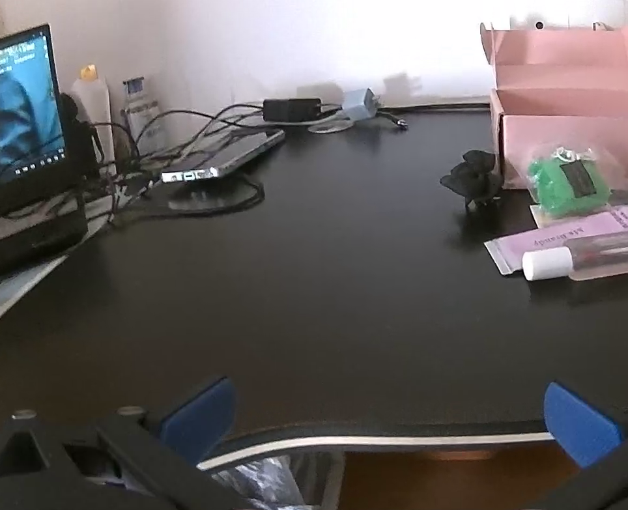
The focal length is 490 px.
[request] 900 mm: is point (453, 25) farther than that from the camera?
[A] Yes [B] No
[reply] B
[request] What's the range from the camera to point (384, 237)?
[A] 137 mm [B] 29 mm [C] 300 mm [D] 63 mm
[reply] C
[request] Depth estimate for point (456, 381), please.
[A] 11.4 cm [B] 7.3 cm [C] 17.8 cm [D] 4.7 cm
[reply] C
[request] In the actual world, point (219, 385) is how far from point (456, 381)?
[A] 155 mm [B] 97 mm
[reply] B
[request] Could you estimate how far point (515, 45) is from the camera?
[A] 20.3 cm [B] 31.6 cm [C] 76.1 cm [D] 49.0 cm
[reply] D
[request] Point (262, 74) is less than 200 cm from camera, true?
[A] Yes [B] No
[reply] A
